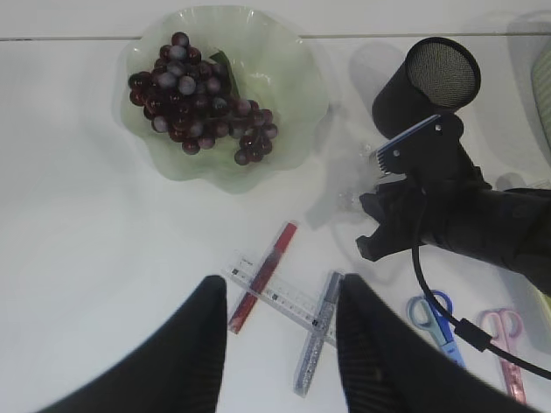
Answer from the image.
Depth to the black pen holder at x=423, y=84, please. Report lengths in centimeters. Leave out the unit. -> 48.2
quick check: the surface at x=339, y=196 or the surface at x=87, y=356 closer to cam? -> surface at x=87, y=356
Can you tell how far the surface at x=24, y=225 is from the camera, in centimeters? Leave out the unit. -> 45.3
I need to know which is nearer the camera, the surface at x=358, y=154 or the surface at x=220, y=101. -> surface at x=220, y=101
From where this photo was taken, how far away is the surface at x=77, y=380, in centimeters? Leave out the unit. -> 42.8
